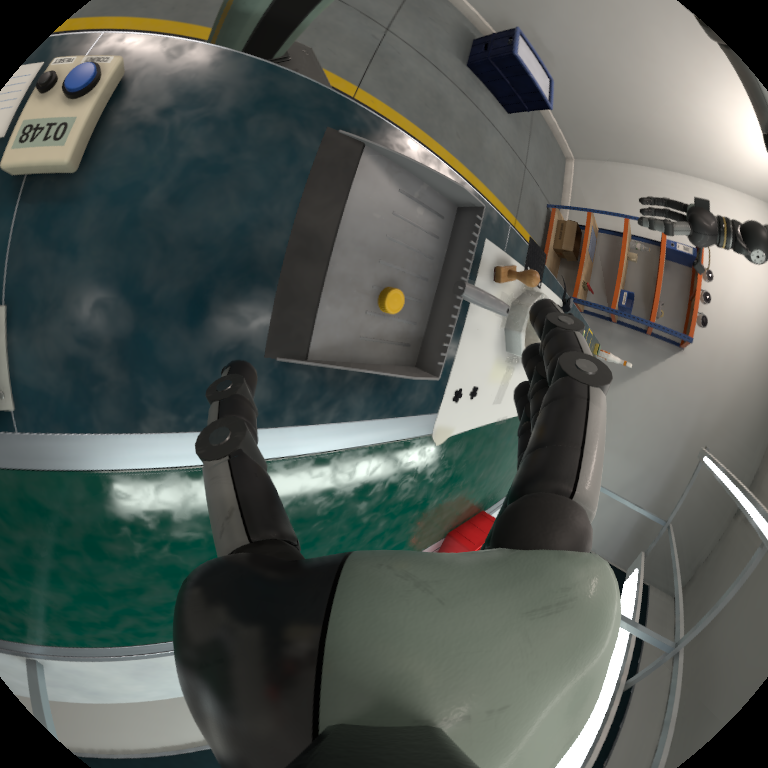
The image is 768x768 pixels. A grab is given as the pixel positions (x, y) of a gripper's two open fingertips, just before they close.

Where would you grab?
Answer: [[383, 321], [393, 278]]

